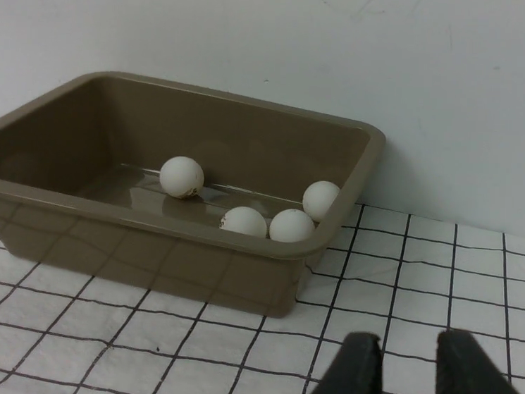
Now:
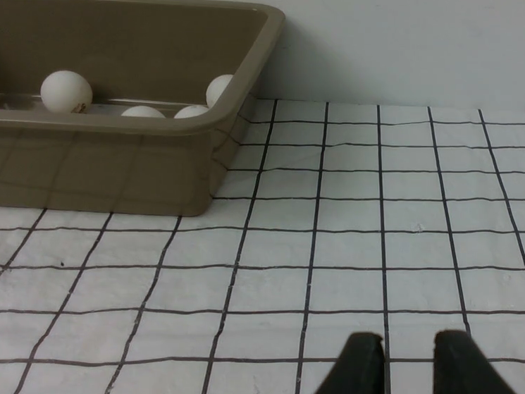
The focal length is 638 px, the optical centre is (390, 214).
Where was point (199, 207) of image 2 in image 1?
[283, 310]
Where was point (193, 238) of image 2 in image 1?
[274, 341]
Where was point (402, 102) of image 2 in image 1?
[479, 224]
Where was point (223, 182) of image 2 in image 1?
[307, 285]
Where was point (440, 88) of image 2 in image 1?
[517, 218]
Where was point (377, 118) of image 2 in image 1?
[454, 239]
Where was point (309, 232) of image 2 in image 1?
hidden
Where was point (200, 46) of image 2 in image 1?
[305, 151]
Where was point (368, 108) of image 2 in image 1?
[447, 226]
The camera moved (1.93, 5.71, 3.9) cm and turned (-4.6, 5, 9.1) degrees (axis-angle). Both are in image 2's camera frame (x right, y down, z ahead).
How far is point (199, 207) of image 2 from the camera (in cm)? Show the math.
In image 1: (283, 310)
Lens distortion: small
With the camera's turn undone = (283, 310) rotated by (4.6, -5, -9.1) degrees = (239, 280)
Shift in y = 280 - 207 = 73 px
Pixels from centre = 280 - 214 = 66 px
Depth = (focal length * move down - pixels from centre * move ahead) / shift = (638 * 5.71 - 66 * 3.9) / 73 = (3642.98 - 257.4) / 73 = 3385.58 / 73 = 46.4 cm
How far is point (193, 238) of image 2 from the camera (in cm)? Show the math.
In image 1: (274, 341)
Lens distortion: small
With the camera's turn undone = (274, 341) rotated by (4.6, -5, -9.1) degrees = (235, 312)
Shift in y = 312 - 238 = 74 px
Pixels from centre = 312 - 214 = 98 px
Depth = (focal length * move down - pixels from centre * move ahead) / shift = (638 * 5.71 - 98 * 3.9) / 74 = (3642.98 - 382.2) / 74 = 3260.78 / 74 = 44.1 cm
